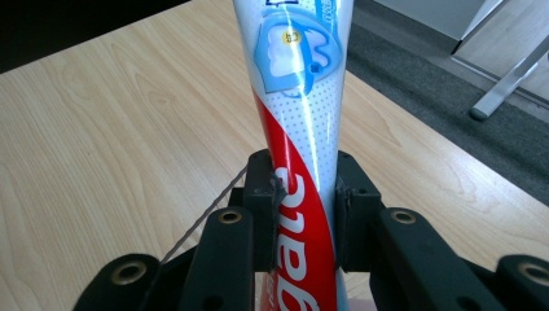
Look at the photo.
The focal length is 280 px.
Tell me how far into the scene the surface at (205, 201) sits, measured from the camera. Estimated at 253mm.
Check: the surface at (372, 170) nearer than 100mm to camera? nope
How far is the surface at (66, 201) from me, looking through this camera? That's 251mm.
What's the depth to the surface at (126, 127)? Maybe 298mm.
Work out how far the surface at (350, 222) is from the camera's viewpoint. Its depth is about 74mm.
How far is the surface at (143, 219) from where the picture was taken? Depth: 243mm.
